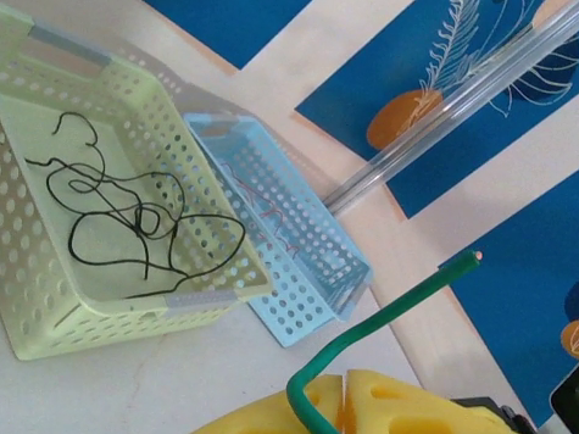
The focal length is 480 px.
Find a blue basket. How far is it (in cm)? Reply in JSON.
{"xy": [318, 271], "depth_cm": 72.8}
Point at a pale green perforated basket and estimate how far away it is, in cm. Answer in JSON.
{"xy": [26, 73], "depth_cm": 43.9}
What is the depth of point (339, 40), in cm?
68.7
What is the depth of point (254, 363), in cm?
49.7
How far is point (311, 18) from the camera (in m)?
0.637
